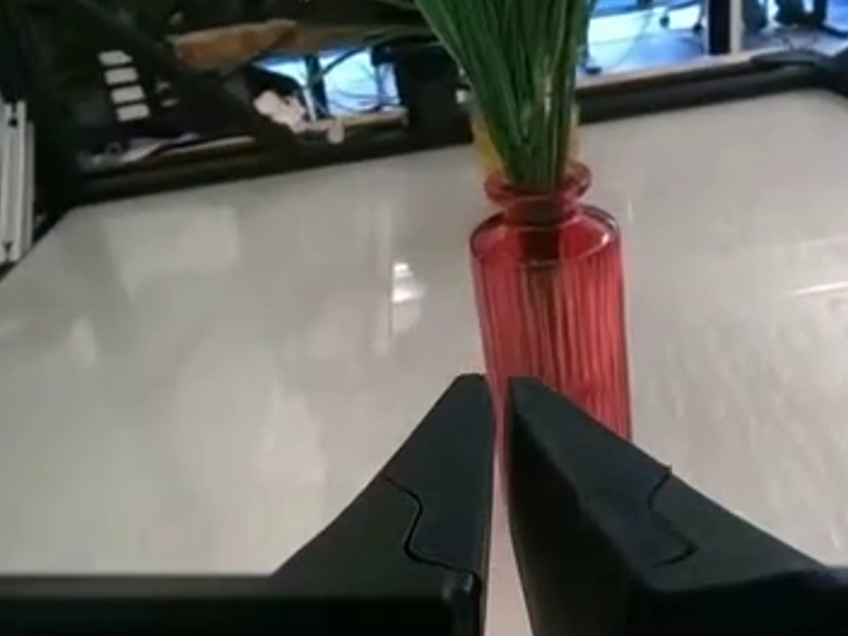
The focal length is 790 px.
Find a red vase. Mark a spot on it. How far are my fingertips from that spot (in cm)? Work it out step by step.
Where the fingertips would meet: at (513, 413), depth ≈ 10.9 cm
Red vase: at (545, 244), depth ≈ 25.5 cm
Forward = object depth - fingertip depth = 25.5 - 10.9 = 14.6 cm
Right of the fingertips ≈ 2.5 cm
Down from the fingertips ≈ -3.0 cm
Total distance = sqrt(forward^2 + right^2 + down^2) = sqrt(14.6^2 + 2.5^2 + (-3.0)^2) = 15.1 cm
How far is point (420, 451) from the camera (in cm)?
8.0
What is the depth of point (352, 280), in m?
0.52
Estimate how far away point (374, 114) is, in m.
0.74
